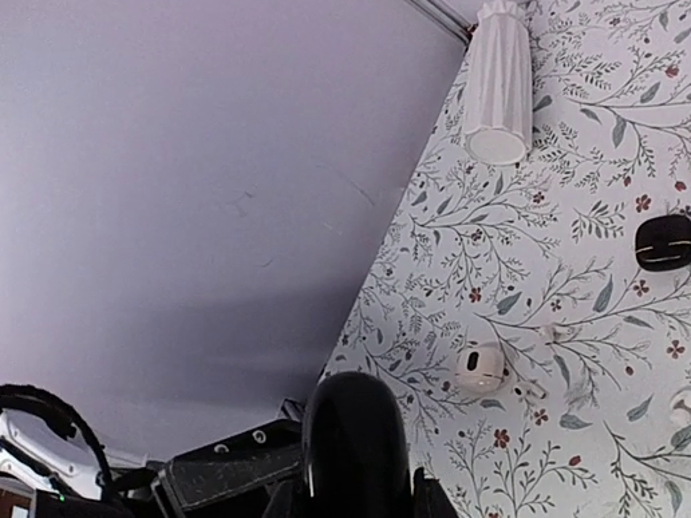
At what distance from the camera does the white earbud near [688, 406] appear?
Depth: 9.7 inches.
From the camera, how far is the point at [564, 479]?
It's roughly 12.3 inches from the lens.
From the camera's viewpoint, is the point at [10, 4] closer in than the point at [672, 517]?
nope
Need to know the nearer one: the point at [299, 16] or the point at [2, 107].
It looks like the point at [2, 107] is nearer.
